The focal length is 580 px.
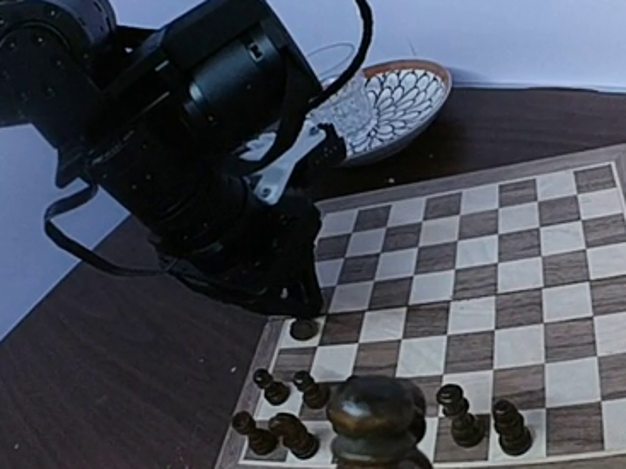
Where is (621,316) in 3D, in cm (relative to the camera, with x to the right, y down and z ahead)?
(17.8, 5.0, 30.2)

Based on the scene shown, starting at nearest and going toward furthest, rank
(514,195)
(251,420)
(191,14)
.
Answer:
(191,14)
(251,420)
(514,195)

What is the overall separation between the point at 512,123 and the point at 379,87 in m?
0.19

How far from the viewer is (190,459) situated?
0.40 metres

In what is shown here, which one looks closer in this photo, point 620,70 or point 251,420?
point 251,420

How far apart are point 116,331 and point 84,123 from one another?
1.175 feet

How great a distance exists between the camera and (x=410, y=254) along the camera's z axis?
426 mm

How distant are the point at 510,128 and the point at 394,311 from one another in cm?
25.6

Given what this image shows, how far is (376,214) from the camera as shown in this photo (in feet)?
1.59

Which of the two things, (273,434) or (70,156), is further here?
(273,434)

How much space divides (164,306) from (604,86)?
50.7cm

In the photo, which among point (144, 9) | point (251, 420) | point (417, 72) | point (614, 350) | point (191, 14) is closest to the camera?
point (191, 14)

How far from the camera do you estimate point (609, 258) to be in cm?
33.7

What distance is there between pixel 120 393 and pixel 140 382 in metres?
0.02

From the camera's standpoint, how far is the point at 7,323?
720mm

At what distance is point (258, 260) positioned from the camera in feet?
1.08

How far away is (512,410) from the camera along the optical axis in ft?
0.84

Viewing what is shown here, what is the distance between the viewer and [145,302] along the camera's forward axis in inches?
22.70

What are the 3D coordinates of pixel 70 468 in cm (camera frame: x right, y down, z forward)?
(-20.8, 19.8, 43.8)

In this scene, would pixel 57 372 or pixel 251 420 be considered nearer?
pixel 251 420

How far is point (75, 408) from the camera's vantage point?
49.6cm

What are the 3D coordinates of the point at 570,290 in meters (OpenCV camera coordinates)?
(0.159, 0.036, 0.334)

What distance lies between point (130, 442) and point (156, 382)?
0.199ft
